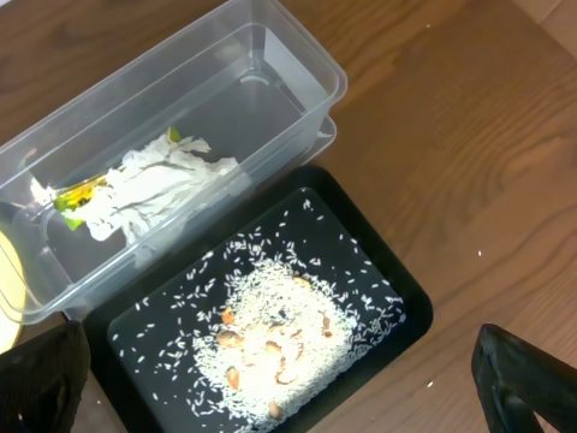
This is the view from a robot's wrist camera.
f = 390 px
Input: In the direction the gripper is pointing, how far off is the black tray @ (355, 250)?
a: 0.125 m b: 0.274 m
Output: b
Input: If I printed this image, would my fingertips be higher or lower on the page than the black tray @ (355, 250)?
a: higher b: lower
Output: b
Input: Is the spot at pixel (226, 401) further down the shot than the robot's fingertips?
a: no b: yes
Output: b
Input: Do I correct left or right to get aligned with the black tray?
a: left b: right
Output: b
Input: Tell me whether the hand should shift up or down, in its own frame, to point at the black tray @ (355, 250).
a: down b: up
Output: a
